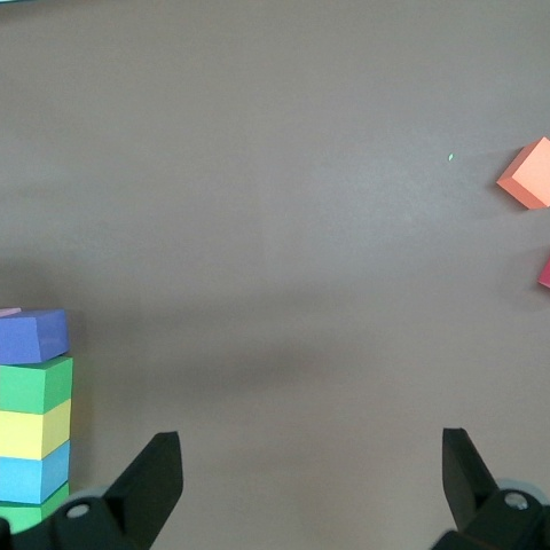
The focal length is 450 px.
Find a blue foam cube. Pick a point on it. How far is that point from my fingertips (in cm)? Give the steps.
Where the fingertips would meet: at (312, 438), depth ~ 16.4 cm
Blue foam cube: at (26, 337), depth ~ 55.1 cm
Ahead = object depth - fingertip depth = 55.1 - 16.4 = 38.7 cm
Right of the fingertips ~ -38.4 cm
Down from the fingertips ~ 1.6 cm
Straight-line distance = sqrt(ahead**2 + right**2 + down**2) = sqrt(38.7**2 + (-38.4)**2 + 1.6**2) = 54.5 cm
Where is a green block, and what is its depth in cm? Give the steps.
Pixel: (30, 389)
Opposite edges: (35, 363), (35, 413)
Size in the image = 413 - 363 = 50 px
Physical size ~ 6.3 cm
Distance from the camera = focal length * physical size / size in the image = 450 * 6.3 / 50 = 56.7 cm
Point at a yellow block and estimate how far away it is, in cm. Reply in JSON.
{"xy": [24, 434], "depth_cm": 56.1}
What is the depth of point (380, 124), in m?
0.59
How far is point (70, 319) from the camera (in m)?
0.62
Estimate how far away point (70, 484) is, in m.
0.64
